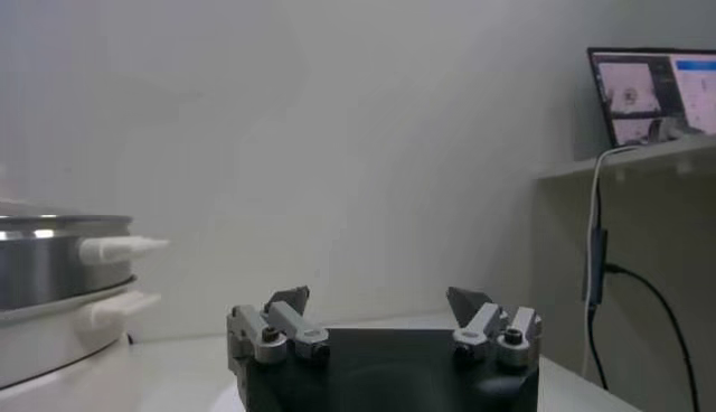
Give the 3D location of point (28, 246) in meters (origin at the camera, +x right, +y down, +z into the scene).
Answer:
(-0.260, 0.028, 0.287)

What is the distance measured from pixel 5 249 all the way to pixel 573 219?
0.94 m

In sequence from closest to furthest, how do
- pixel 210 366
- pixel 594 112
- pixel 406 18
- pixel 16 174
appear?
1. pixel 210 366
2. pixel 16 174
3. pixel 406 18
4. pixel 594 112

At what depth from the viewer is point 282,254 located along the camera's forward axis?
71.8cm

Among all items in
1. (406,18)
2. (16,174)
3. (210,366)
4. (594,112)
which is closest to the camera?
(210,366)

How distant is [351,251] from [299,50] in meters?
0.41

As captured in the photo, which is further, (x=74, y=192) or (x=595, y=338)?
(x=595, y=338)

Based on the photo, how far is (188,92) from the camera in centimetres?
70.1

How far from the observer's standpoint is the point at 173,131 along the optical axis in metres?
0.69

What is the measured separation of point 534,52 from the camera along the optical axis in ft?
2.79

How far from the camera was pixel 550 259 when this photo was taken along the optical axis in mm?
832

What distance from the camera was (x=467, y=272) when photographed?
2.594ft

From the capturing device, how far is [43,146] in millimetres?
653

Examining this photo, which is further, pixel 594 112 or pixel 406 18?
pixel 594 112

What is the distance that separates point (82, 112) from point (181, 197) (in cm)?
23.1

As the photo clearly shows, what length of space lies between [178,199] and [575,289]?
0.86m

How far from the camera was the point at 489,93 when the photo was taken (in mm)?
822

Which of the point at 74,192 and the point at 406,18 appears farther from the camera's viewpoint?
the point at 406,18

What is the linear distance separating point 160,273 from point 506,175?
0.73 metres

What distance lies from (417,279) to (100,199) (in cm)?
62.0

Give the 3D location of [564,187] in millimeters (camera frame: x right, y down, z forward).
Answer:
(463, -52, 845)

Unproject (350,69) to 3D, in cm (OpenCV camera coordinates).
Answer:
(-2.4, -28.9, 76.2)

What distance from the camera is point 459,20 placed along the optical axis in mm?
815
